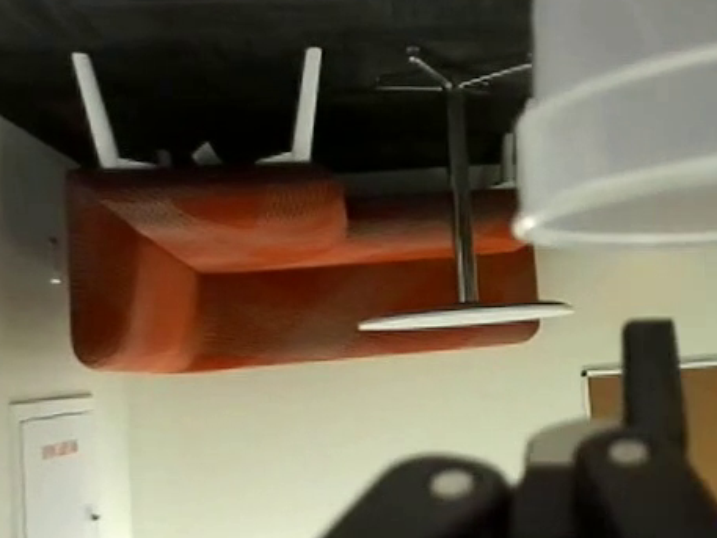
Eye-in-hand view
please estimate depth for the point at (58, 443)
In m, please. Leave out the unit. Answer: 3.620
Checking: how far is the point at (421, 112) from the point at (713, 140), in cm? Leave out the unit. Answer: 375.8
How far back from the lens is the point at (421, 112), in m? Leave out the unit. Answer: 3.836
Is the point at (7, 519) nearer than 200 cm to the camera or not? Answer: no
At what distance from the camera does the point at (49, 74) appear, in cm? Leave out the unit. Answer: 329.0
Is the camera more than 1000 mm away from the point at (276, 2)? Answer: yes
